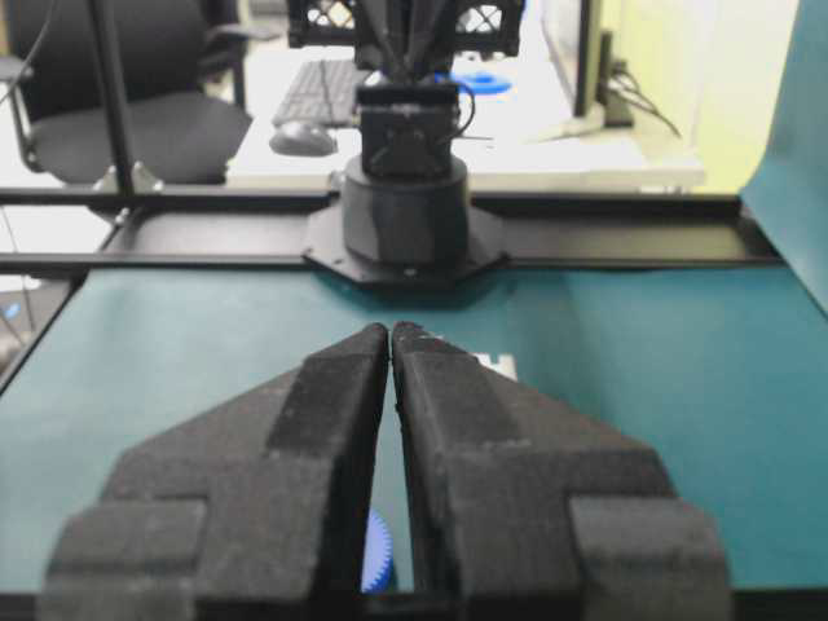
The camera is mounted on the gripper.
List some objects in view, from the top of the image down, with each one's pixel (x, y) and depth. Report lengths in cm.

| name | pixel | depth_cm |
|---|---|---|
| black keyboard | [304, 100] | 138.3 |
| black office chair | [183, 135] | 192.5 |
| gray computer mouse | [298, 137] | 117.0 |
| white desk | [644, 155] | 117.0 |

